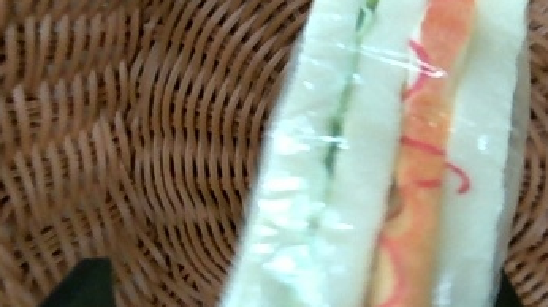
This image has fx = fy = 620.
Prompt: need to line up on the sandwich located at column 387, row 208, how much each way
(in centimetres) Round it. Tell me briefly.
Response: Jog 2 cm right and 4 cm up.

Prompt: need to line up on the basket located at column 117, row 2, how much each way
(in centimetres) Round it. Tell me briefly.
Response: Jog 6 cm left and 7 cm up.

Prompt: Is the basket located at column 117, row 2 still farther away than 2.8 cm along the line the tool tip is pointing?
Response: yes

